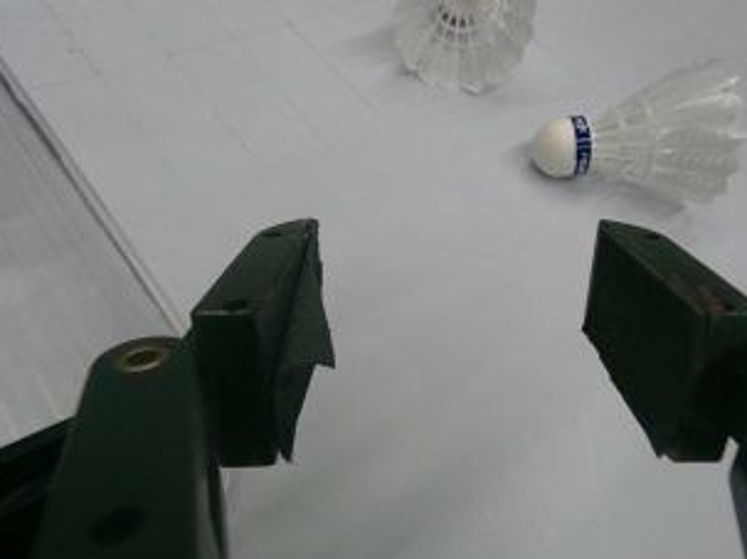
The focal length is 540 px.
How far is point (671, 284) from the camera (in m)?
0.09
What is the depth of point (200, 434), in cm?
6.3
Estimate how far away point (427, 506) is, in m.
0.16
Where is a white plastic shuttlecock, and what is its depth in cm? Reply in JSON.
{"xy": [659, 144], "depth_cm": 22.2}
